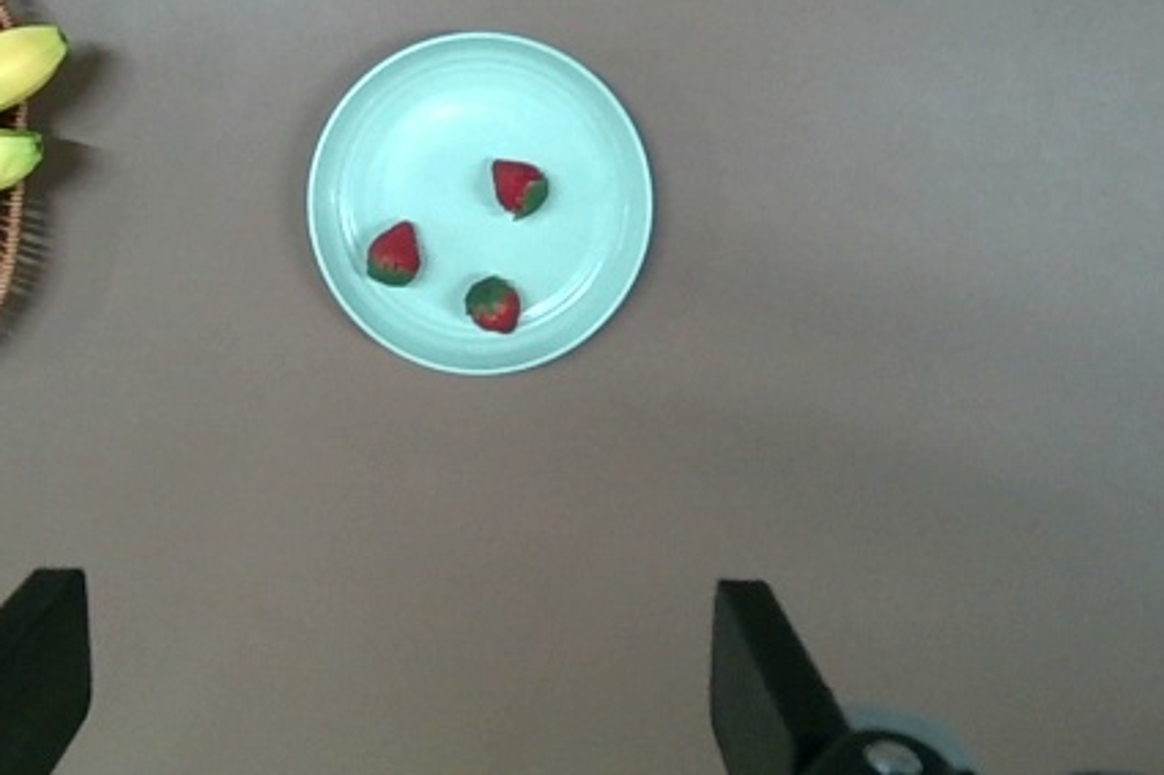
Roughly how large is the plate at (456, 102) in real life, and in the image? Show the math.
Real size ~ 19.9 cm
Edges: (308, 204), (650, 204)
Size in the image = 650 - 308 = 342 px
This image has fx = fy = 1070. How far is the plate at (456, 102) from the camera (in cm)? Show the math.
Depth = focal length * real size / size in the image = 1070 * 19.9 / 342 = 62.3 cm
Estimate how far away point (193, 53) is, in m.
0.630
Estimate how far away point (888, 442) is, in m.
0.654
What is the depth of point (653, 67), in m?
0.624
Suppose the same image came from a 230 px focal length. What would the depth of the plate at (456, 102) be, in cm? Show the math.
Depth = focal length * real size / size in the image = 230 * 19.9 / 342 = 13.4 cm
